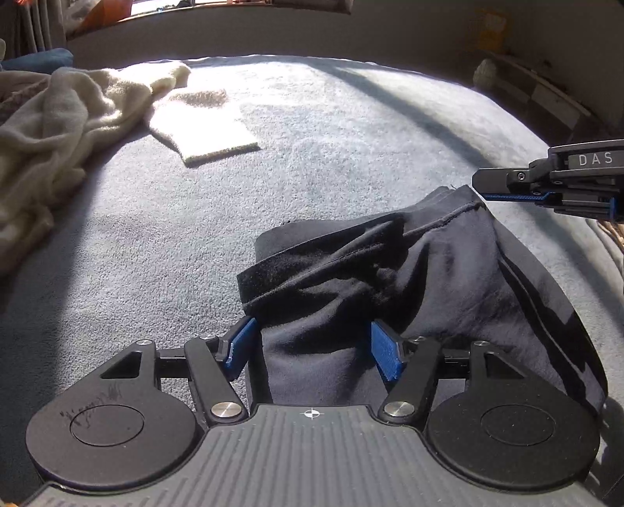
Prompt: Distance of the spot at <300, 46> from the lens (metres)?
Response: 1.133 metres.

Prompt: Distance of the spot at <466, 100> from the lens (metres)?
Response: 0.594 metres.

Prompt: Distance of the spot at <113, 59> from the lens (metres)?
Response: 0.897 metres.

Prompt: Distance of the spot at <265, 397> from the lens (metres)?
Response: 0.130 metres.

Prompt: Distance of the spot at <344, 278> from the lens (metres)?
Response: 0.153 metres.

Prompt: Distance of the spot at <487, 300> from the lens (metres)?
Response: 0.161 metres.

